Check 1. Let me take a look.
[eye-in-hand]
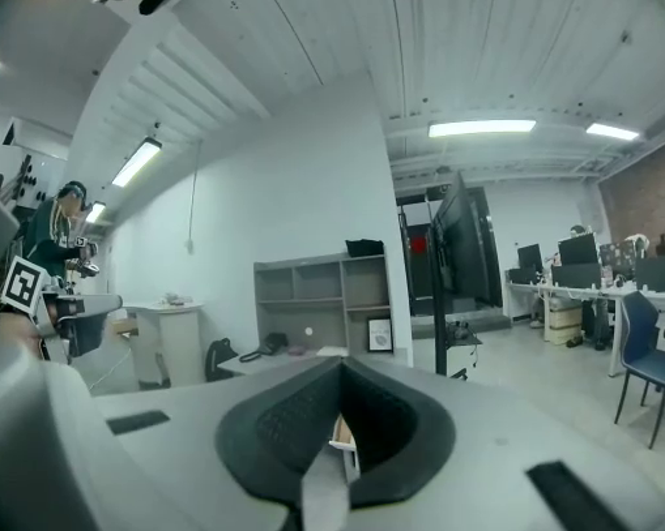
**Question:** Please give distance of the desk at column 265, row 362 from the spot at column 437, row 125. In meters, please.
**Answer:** 2.31

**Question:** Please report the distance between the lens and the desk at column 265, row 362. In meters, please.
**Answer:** 1.07

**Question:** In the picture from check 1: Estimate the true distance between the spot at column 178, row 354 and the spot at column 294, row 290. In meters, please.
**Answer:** 0.99

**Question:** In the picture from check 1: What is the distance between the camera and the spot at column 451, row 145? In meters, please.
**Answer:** 2.15

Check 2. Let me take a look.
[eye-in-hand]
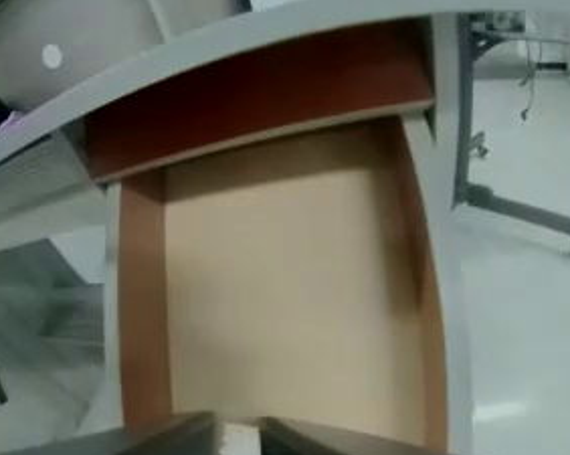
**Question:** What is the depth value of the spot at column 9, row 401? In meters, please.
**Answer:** 0.46

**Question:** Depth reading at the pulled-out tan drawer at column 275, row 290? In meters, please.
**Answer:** 0.20

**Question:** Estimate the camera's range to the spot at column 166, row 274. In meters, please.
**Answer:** 0.22

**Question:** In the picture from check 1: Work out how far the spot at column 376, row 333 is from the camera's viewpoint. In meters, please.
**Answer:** 1.12

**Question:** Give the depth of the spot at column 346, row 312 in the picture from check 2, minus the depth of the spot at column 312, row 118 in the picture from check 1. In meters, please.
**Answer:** -1.18

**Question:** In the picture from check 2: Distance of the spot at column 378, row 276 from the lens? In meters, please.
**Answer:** 0.20

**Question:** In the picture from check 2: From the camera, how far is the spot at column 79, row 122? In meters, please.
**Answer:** 0.17

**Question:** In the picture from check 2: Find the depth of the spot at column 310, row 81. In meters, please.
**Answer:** 0.15

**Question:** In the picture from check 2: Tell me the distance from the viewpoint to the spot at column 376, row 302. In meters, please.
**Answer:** 0.19

